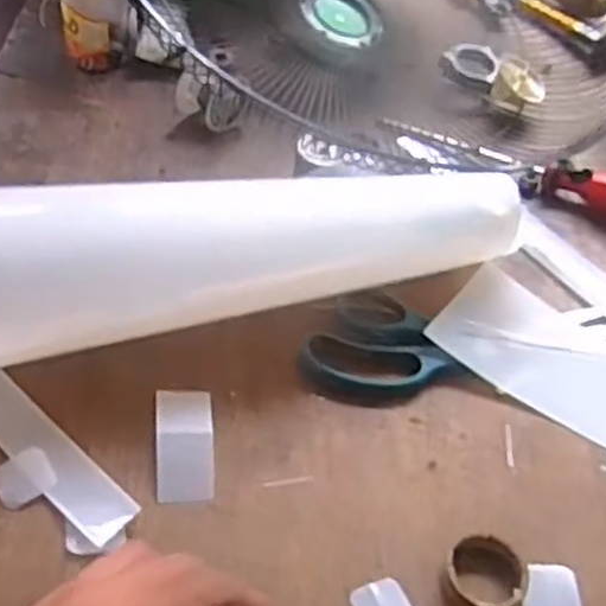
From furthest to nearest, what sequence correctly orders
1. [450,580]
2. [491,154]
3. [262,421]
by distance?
[491,154] → [262,421] → [450,580]

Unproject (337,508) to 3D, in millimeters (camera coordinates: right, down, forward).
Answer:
(19, 117, 499)

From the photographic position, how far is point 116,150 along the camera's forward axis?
696mm

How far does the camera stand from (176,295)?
564 mm

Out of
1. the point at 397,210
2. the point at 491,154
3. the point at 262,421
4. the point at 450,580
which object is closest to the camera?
the point at 450,580

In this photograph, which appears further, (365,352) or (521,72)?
(521,72)

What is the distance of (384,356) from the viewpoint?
564 mm

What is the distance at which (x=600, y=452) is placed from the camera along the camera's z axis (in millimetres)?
542

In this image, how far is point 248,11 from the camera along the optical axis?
2.752 ft

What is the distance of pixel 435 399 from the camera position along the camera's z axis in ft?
1.820

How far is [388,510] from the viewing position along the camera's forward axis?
0.501 metres

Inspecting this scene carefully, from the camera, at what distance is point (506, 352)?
22.53 inches

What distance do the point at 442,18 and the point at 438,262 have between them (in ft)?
1.240

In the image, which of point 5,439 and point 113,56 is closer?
point 5,439

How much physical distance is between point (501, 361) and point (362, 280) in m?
0.104

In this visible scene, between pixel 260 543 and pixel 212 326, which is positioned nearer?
pixel 260 543

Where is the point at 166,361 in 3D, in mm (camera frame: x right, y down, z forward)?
(-89, 38, 552)

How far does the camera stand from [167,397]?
1.720 feet

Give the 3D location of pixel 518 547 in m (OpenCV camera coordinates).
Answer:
(0.118, 0.134, 0.496)

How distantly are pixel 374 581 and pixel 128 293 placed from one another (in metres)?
0.231

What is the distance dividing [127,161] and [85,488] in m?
0.301

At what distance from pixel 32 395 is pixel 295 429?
6.61 inches

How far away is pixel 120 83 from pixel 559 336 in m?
0.437
